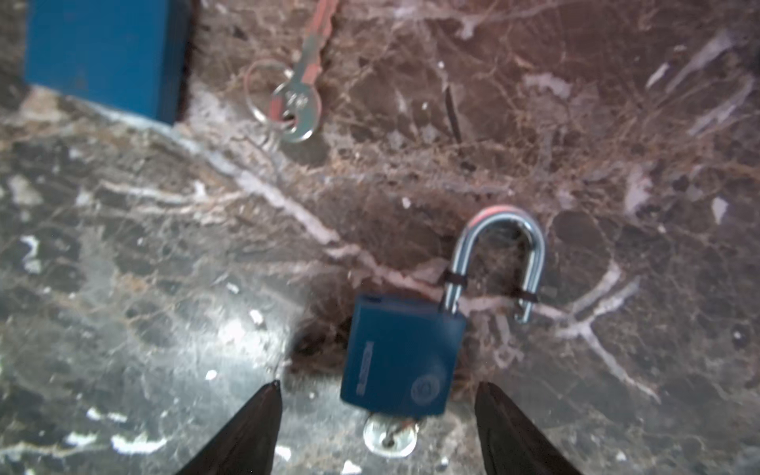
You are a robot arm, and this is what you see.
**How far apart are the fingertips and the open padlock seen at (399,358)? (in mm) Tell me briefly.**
The open padlock seen at (399,358) lies roughly 21 mm from the fingertips.

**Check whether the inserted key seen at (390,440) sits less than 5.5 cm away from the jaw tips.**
Yes.

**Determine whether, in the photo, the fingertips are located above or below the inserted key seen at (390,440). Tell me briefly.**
The fingertips appear above the inserted key seen at (390,440) in the photo.

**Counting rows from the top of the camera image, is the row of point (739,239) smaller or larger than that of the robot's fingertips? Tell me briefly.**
The row number is smaller for point (739,239).

